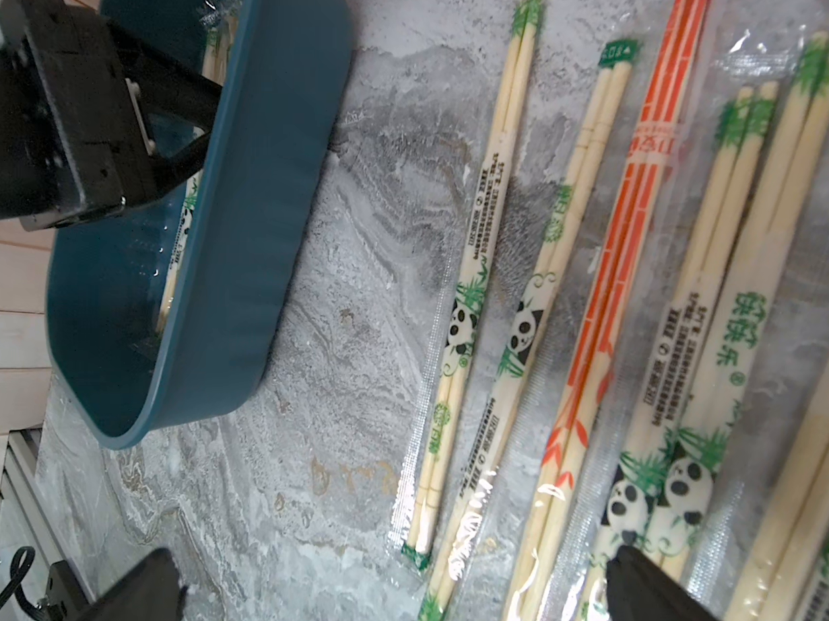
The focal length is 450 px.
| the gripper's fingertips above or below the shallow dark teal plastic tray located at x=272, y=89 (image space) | below |
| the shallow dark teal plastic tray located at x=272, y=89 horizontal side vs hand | left |
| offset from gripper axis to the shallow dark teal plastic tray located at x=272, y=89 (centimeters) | 5.2 left and 8.3 up |
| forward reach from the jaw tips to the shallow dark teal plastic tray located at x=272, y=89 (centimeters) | 13.8 |
